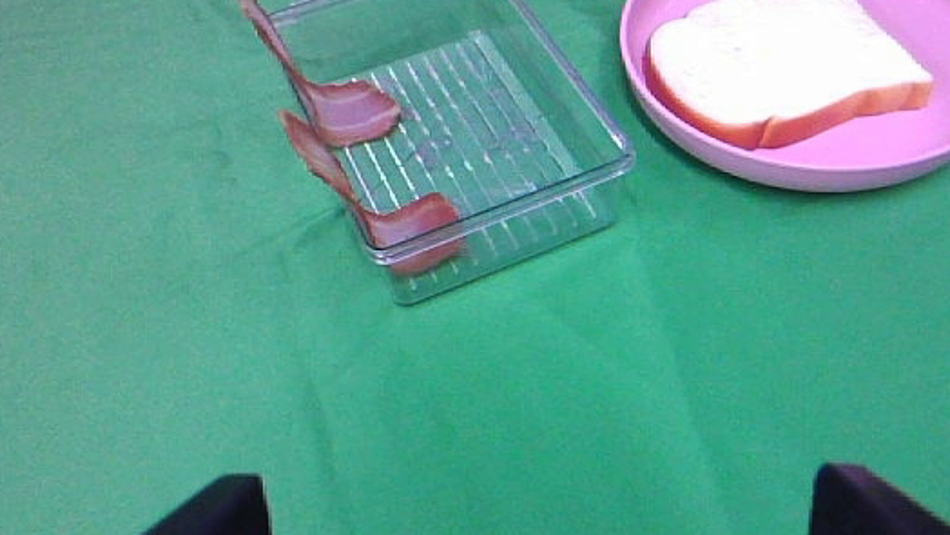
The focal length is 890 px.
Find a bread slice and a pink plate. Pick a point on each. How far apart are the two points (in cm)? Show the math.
Bread slice: pixel (765, 66), depth ≈ 47.6 cm
Pink plate: pixel (930, 2), depth ≈ 52.2 cm
Gap in the image plane ≈ 11.7 cm
Depth gap = 52.2 − 47.6 = 4.6 cm
Distance = √(gap in the image plane² + depth gap²) = √(11.7² + 4.6²) = 12.6 cm
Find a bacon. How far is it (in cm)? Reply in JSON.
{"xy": [432, 211], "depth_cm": 45.5}
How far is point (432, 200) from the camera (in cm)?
45.9
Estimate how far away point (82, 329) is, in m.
0.429
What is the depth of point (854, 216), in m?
0.449
